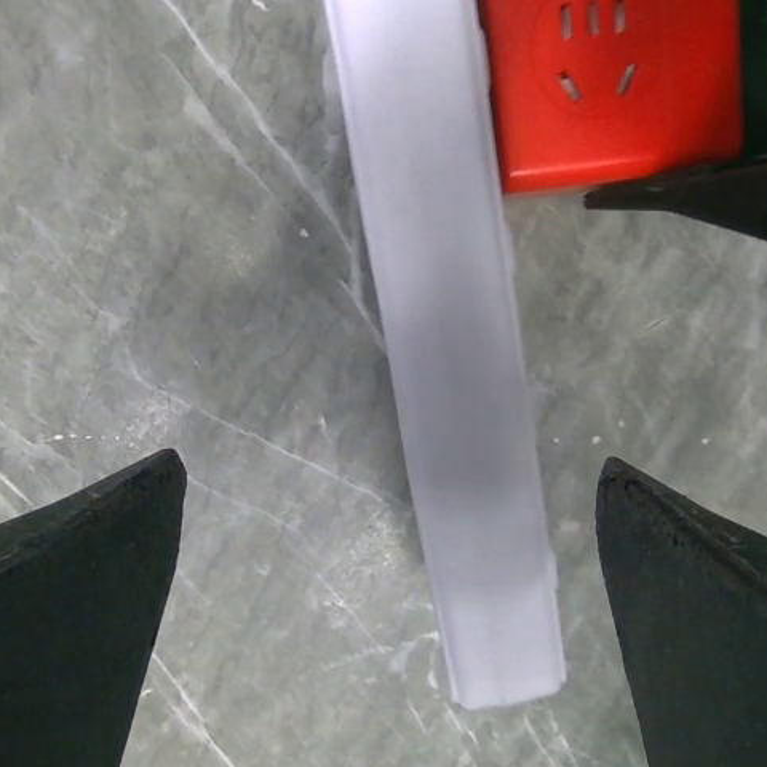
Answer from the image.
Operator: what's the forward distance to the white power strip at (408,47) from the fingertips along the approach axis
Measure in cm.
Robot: 6.3 cm
